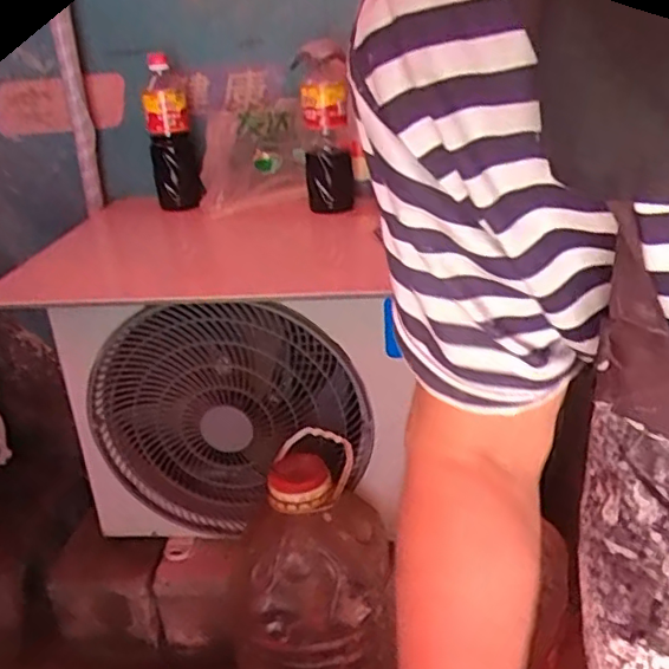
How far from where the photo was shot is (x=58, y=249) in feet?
3.398

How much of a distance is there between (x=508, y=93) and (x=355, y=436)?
2.960ft

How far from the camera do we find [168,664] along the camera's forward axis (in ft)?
3.983

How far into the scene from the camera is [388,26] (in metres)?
0.233

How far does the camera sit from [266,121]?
1.132m

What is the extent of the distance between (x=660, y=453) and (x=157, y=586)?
963mm

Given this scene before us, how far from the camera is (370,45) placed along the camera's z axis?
0.787ft

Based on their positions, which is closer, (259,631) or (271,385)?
(259,631)

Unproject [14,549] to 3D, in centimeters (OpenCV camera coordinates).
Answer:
(-63.1, 42.4, 138.9)

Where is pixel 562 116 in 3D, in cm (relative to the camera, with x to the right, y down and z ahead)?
(6.9, -6.6, 21.2)

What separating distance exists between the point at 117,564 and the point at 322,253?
2.138 feet

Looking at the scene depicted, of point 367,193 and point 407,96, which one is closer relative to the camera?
point 407,96

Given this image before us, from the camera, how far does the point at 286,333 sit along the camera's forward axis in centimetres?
102.2

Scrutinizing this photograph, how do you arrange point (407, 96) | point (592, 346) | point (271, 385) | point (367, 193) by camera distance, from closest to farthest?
1. point (407, 96)
2. point (592, 346)
3. point (271, 385)
4. point (367, 193)

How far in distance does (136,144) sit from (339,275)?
15.20 inches

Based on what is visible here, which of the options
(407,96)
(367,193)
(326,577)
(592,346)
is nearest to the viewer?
(407,96)

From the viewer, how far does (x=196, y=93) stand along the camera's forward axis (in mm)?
1122

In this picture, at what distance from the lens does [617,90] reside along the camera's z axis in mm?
200

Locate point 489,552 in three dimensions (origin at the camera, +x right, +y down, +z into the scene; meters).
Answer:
(0.080, 0.112, 0.363)

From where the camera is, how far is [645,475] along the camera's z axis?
50.2 cm

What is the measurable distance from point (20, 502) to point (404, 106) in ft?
4.688

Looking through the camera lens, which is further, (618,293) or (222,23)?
(222,23)

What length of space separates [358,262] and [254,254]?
6.75 inches
